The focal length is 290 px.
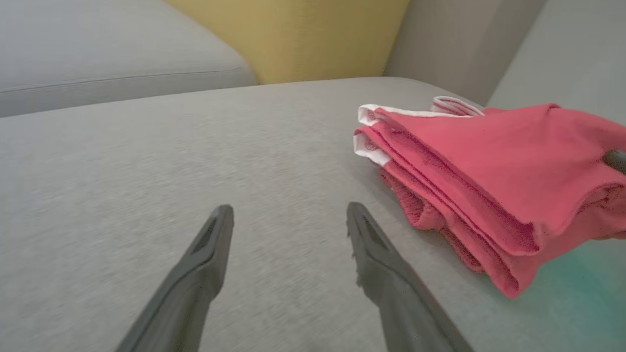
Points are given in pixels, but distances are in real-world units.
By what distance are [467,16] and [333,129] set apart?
0.500 m

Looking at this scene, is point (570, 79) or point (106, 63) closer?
point (106, 63)

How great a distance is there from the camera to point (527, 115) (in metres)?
0.229

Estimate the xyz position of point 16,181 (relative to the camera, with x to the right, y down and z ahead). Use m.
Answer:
(-0.194, 0.003, 0.167)

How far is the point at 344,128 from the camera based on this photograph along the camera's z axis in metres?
0.321

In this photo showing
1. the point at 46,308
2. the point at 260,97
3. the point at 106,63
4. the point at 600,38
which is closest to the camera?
the point at 46,308

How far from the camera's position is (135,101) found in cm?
29.1

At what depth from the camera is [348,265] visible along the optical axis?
179 mm

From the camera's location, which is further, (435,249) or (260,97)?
(260,97)

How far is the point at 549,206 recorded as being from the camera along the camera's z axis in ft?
0.623

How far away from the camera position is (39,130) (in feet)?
0.712

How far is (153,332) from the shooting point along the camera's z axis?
5.6cm

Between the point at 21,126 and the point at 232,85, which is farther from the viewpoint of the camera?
the point at 232,85

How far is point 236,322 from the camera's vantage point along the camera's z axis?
0.136 metres

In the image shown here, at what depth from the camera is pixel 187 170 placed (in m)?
0.210

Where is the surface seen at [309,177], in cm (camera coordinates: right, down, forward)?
(-0.3, 0.1, 23.6)

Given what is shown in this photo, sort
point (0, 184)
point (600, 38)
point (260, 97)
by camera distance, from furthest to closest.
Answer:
1. point (600, 38)
2. point (260, 97)
3. point (0, 184)

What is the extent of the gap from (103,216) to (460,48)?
0.710m

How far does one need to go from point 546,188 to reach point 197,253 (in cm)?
22.1

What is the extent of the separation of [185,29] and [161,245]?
59.6cm

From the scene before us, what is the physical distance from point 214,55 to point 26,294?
52.0cm

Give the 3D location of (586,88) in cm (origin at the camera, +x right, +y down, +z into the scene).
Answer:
(60.9, -19.6, 67.0)

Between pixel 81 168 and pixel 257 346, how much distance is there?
0.173 m
